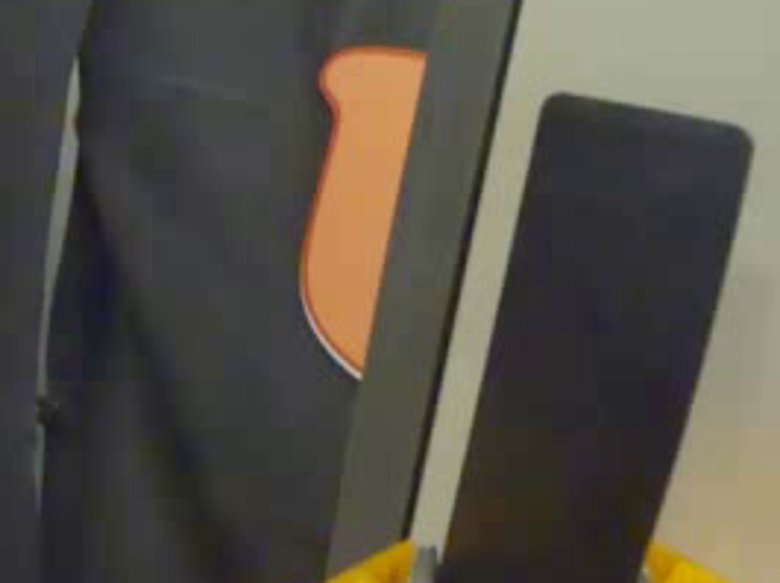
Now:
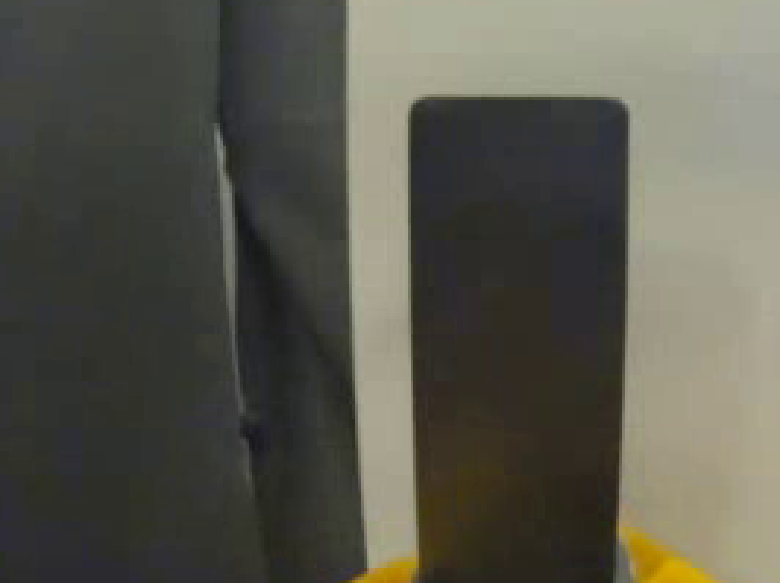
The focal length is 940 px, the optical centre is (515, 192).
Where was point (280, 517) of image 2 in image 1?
[69, 514]
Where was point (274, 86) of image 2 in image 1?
[150, 39]
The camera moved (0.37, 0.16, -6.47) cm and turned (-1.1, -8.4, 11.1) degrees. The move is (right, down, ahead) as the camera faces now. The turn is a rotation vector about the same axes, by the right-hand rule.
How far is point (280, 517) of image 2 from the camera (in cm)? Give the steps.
Match in image 1: (69, 514)
Lens distortion: too large to triangulate
Depth ≈ 86.3 cm
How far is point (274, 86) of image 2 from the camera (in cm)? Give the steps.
Match in image 1: (150, 39)
Lens distortion: too large to triangulate
Depth ≈ 79.4 cm
